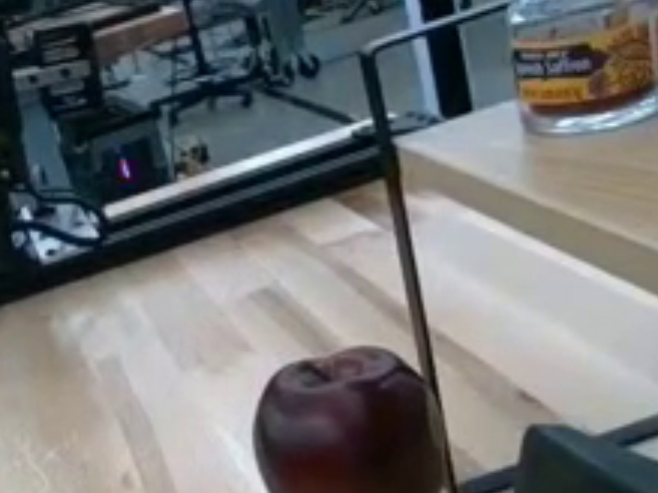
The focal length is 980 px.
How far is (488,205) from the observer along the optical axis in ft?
0.973

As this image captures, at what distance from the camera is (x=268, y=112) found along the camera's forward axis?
3.590 meters

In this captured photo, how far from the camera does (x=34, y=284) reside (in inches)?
27.48

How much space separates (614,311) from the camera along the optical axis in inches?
19.97

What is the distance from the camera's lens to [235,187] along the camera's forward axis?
774mm

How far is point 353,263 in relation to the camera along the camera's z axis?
62.1 cm

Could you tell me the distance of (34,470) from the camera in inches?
18.13

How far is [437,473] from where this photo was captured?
35.7cm

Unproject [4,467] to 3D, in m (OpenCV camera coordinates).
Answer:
(-0.163, 0.112, 0.469)

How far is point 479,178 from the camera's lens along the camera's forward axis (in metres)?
0.294

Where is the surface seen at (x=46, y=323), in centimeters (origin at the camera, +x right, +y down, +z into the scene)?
(-18.9, 5.1, 63.3)

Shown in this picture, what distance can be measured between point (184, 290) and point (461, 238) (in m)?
0.174

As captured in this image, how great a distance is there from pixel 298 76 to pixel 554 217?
3674mm

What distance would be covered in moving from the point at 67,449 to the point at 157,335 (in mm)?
117

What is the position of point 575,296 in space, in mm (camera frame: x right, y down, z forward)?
(119, 26, 531)

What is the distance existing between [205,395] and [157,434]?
0.123 ft

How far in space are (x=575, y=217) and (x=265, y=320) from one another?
336mm
